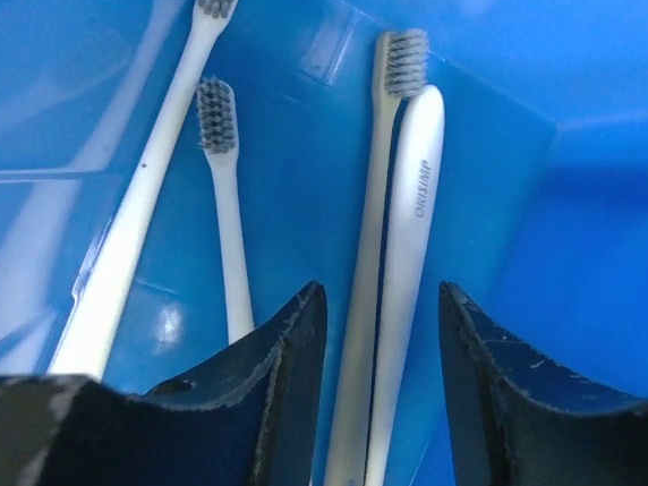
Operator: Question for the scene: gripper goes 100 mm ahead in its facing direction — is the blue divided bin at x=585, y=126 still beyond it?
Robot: no
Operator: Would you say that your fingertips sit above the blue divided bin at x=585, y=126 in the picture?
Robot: no
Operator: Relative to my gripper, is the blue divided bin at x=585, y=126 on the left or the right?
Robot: right
